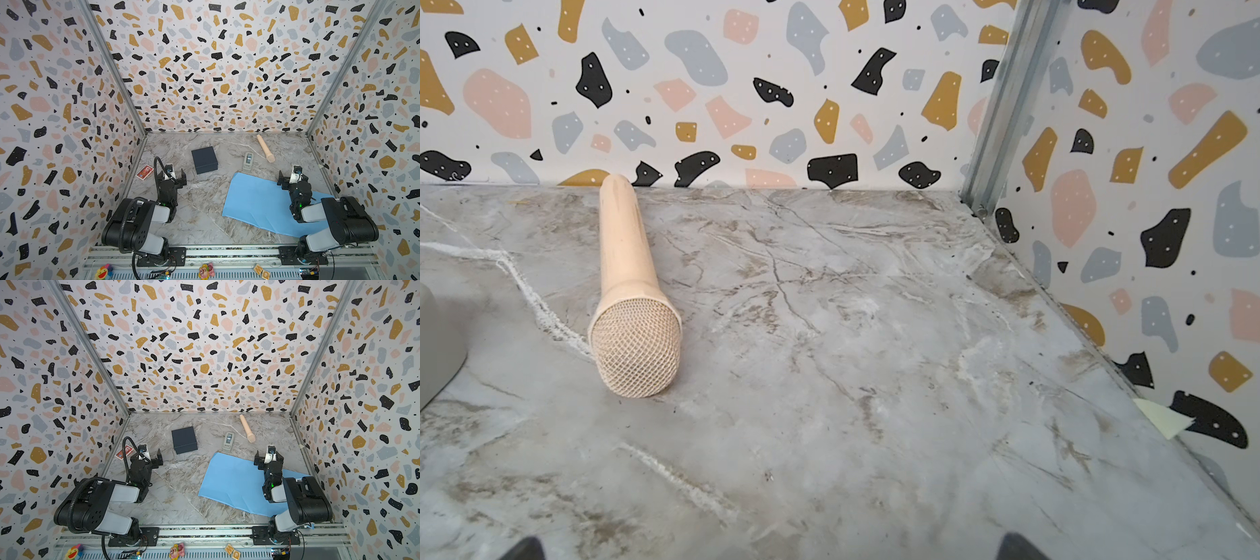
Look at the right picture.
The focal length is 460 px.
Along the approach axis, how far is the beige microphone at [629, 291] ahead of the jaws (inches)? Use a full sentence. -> The approach depth from the fingertips to the beige microphone at [629, 291] is about 6.2 inches.
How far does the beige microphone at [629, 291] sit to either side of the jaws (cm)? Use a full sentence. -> The side offset from the fingertips to the beige microphone at [629, 291] works out to 7.4 centimetres to the left.
